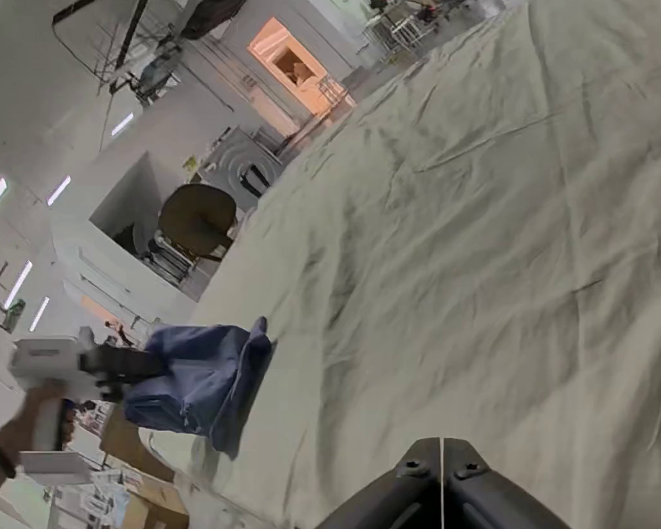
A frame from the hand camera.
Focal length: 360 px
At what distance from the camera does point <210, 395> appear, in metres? ~0.405 m
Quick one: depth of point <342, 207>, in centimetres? ~54.1 cm
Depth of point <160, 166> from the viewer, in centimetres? ~708.1 cm
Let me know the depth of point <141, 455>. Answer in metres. ~1.949 m
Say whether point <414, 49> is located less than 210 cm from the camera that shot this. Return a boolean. false
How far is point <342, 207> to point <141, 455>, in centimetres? ~226.5 cm
